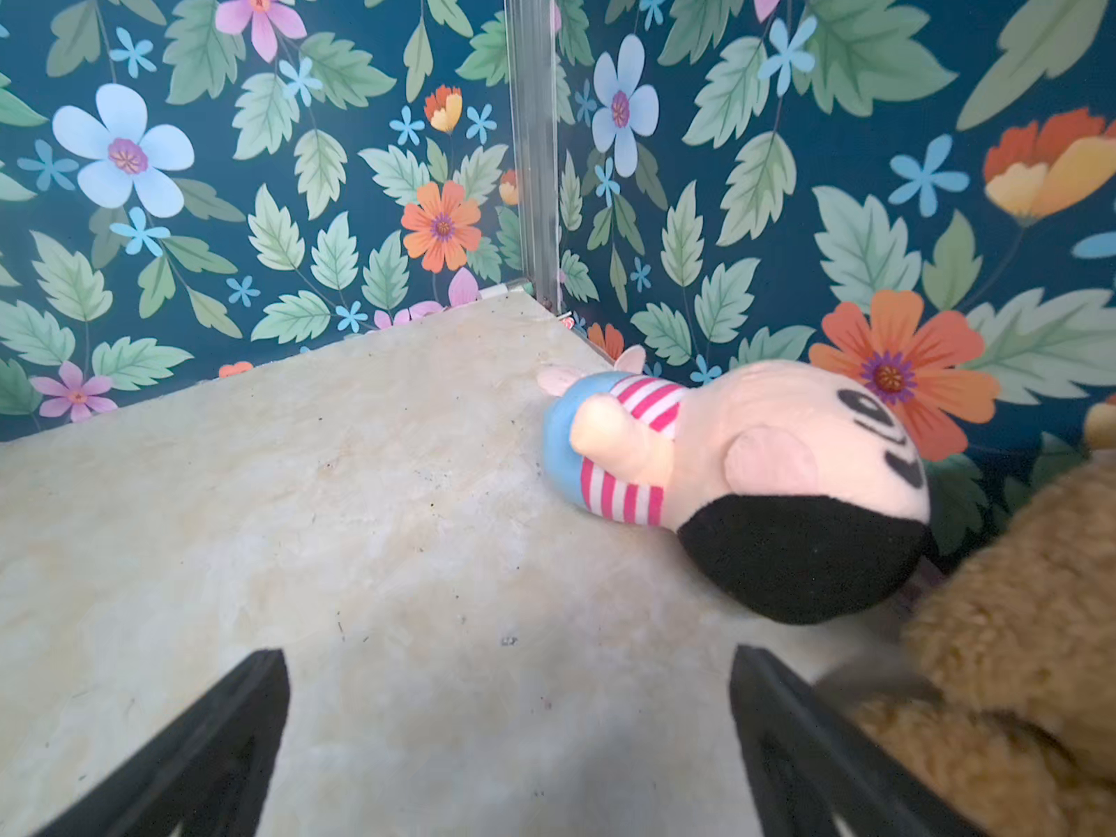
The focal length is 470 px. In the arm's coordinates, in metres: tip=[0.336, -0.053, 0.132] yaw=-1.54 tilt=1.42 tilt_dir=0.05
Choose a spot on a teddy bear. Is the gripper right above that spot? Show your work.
Teddy bear: pixel (1036, 652)
Going straight down, the gripper lands: below the picture
Error right in the picture ≈ 0.147 m
Error up in the picture ≈ 0.023 m
Picture right, in the arm's axes = (cos(yaw), sin(yaw)) = (cos(-1.54), sin(-1.54)) = (0.031, -1.000)
Picture up, in the arm's axes = (-sin(yaw), cos(yaw)) = (1.000, 0.031)
Move = error right · picture right + error up · picture up = 0.147 · (0.031, -1.000) + 0.023 · (1.000, 0.031) = (0.028, -0.146) m
Target = tip + move = (0.336, -0.053) + (0.028, -0.146) = (0.364, -0.199) m
Length of the move = √(0.028² + (-0.146)²) = 0.149 m
Lined up (within 0.02 m)? 0.149 ≥ 0.02, so no
